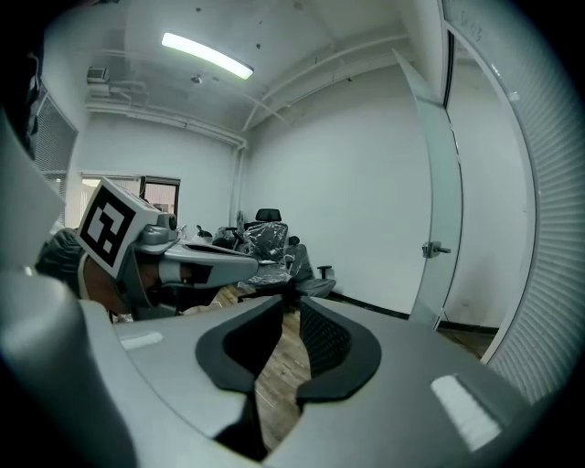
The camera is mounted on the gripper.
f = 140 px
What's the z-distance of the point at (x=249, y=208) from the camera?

2.735 m.

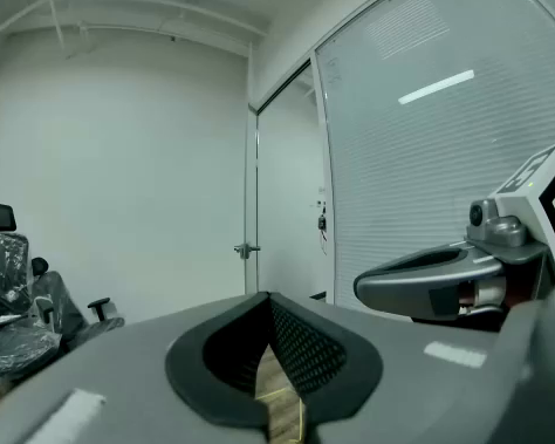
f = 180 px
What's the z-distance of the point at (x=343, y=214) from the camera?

0.809 m.

